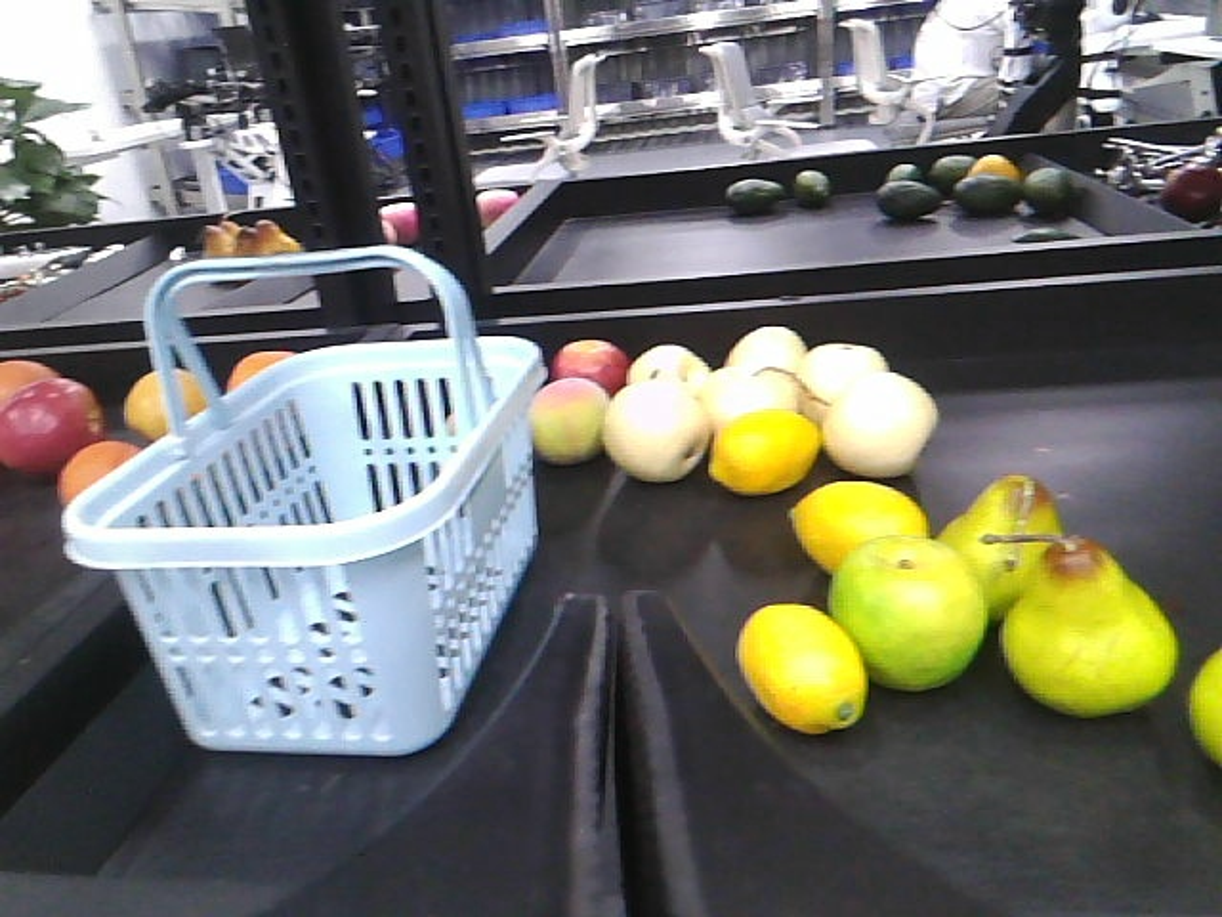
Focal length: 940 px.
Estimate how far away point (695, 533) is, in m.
0.683
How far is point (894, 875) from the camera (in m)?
0.064
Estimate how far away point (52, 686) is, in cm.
50.3
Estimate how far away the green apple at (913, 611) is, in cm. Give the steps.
Physical size ≈ 8.1 cm
Endpoints: (869, 541), (954, 677)
Size in the image = √((954 - 869)² + (677 - 541)²) = 160 px
Distance = focal length × physical size / size in the image = 940 × 8.1 / 160 = 47.6 cm
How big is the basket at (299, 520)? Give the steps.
Physical size ≈ 26.2 cm
Endpoints: (289, 751), (312, 253)
Size in the image = √((312 - 289)² + (751 - 253)²) = 499 px
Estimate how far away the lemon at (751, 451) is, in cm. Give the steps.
Physical size ≈ 8.1 cm
Endpoints: (711, 451), (818, 451)
Size in the image = 818 - 711 = 107 px
Distance = focal length × physical size / size in the image = 940 × 8.1 / 107 = 71.2 cm
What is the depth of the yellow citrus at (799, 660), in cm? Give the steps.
Physical size ≈ 7.2 cm
Endpoints: (771, 605), (833, 728)
Size in the image = √((833 - 771)² + (728 - 605)²) = 138 px
Distance = focal length × physical size / size in the image = 940 × 7.2 / 138 = 49.0 cm
